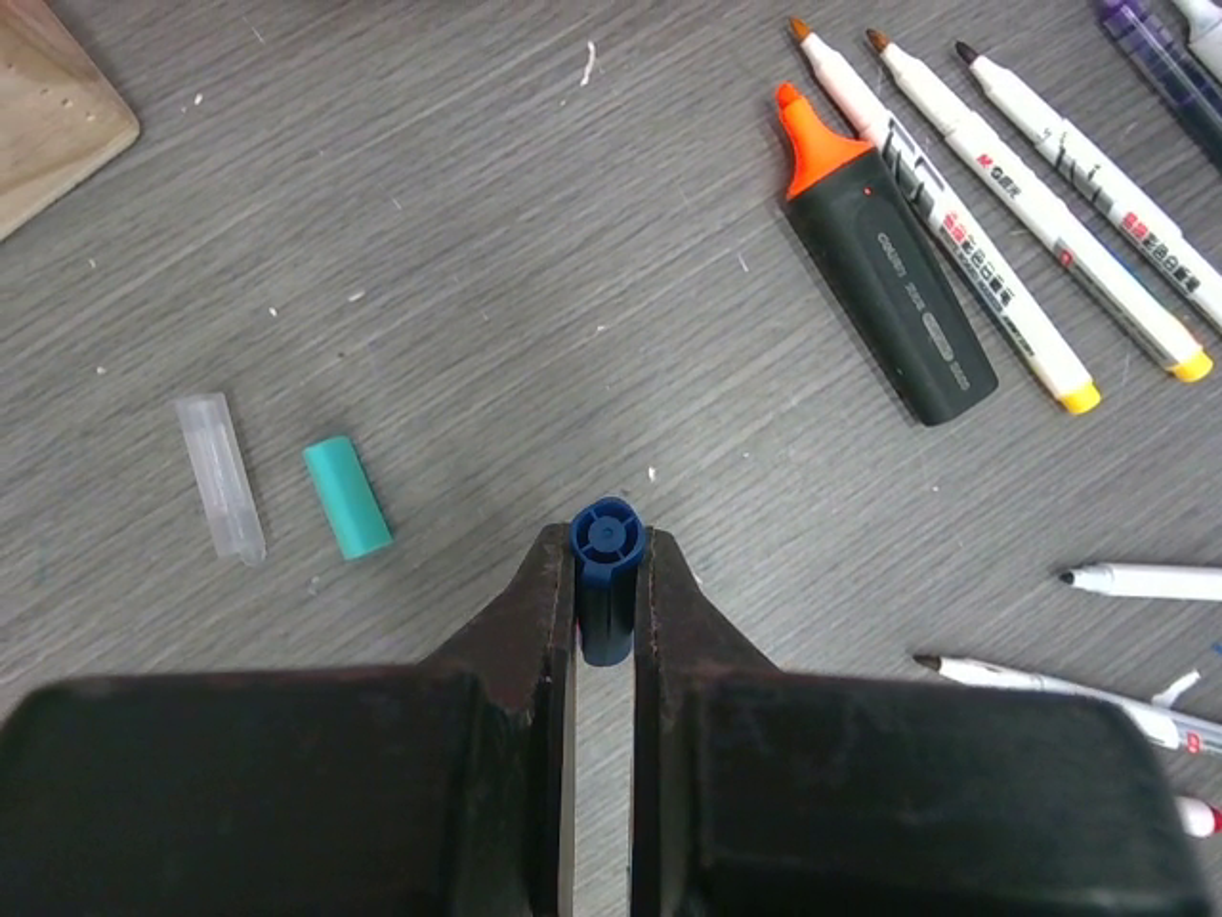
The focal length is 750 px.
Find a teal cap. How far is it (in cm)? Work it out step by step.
Location: (350, 505)
Edge pixels: (323, 442), (370, 553)
Apparent span = sqrt((370 - 323)**2 + (553 - 442)**2) = 121 px
Actual span ~ 3.0 cm
Depth = focal length * actual span / apparent span = 750 * 3.0 / 121 = 18.6 cm
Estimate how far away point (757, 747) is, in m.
0.03
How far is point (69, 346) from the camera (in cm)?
18.8
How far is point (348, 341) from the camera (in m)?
0.20
